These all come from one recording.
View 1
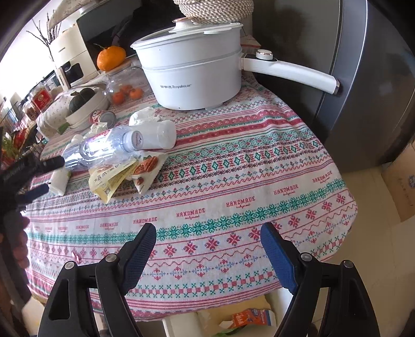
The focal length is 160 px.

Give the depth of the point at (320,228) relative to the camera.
6.4 inches
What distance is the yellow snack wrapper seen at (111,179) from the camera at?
9.0 inches
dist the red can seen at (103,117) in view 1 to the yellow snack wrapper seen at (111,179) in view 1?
7.9 inches
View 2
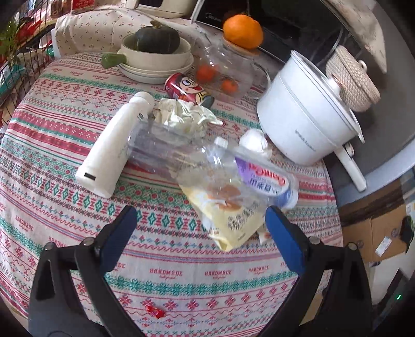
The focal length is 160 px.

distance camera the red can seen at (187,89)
9.8 inches
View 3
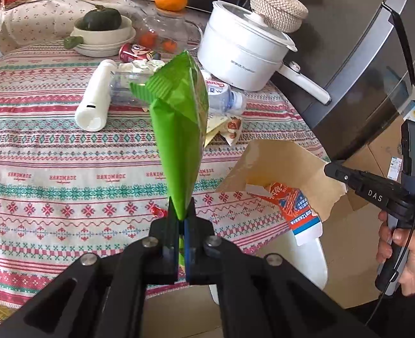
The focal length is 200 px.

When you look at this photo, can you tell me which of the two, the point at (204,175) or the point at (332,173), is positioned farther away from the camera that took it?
The point at (204,175)
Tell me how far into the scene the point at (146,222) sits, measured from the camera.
9.4 inches
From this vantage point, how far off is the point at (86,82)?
12.1 inches
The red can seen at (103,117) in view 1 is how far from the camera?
12.8 inches
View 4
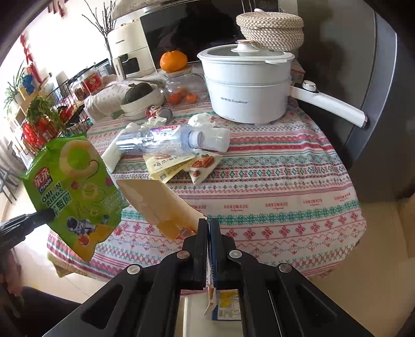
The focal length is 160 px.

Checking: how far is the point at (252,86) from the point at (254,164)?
6.3 inches
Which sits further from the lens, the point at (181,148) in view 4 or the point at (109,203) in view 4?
The point at (181,148) in view 4
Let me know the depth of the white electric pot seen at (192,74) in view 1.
9.8 inches
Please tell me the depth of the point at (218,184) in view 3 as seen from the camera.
12.4 inches
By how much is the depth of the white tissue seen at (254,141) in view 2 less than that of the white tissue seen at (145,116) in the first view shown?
2.1 inches
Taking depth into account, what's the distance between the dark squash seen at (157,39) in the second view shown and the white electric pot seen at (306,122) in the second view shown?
12.4 inches
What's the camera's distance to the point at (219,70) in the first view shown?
10.1 inches
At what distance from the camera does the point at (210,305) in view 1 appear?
5.7 inches
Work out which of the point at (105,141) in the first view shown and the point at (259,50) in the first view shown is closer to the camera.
The point at (105,141) in the first view shown
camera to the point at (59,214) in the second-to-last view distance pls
7.4 inches
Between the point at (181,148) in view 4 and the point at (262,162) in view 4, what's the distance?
6.4 inches
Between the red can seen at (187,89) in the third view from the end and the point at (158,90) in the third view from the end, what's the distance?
2.9 inches
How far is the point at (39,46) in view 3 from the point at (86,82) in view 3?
9.5 inches
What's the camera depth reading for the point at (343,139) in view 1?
12.4 inches
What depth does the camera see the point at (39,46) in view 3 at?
11.5 inches
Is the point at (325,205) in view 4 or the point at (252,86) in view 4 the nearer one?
The point at (325,205) in view 4
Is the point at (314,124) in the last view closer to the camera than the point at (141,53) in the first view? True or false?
False
